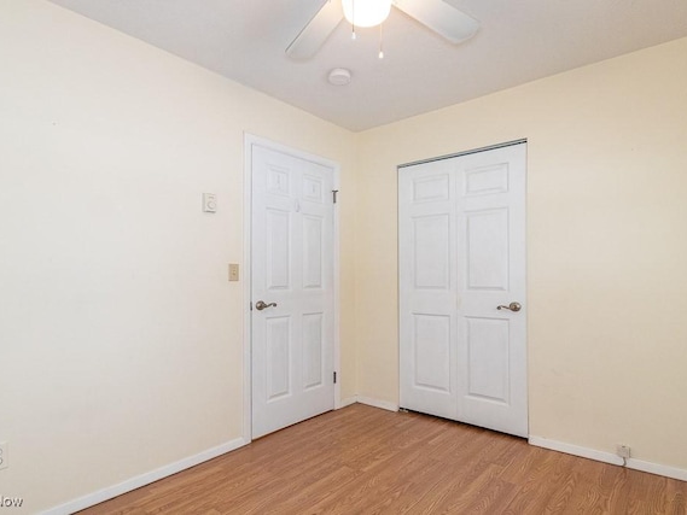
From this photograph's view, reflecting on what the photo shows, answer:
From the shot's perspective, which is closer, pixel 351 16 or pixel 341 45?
pixel 351 16

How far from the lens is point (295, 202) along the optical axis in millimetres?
3274

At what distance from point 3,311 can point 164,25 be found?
165 centimetres

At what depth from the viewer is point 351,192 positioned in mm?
3840

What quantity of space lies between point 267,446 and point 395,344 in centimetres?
138

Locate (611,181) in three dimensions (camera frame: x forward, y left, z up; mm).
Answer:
(2564, -1682, 477)

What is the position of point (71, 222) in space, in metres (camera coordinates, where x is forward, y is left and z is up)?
(2.06, 1.38, 0.18)

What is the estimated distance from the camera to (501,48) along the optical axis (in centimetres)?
244

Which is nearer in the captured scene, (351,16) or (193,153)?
(351,16)

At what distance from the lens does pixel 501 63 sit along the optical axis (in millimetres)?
2614

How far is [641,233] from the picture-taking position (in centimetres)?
246

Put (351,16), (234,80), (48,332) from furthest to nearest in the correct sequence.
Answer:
(234,80), (48,332), (351,16)

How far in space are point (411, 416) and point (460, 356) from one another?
679mm

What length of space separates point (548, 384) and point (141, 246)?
9.03 ft

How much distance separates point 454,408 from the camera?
10.6 ft

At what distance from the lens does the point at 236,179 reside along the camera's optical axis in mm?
2844

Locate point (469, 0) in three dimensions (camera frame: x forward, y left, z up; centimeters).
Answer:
(199, -61, 126)

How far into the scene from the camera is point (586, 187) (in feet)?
8.71

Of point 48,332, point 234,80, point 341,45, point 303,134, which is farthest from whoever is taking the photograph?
point 303,134

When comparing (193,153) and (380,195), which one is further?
(380,195)

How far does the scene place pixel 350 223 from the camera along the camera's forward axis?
12.5ft

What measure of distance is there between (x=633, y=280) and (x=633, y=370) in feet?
1.79

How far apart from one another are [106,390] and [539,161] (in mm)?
3046
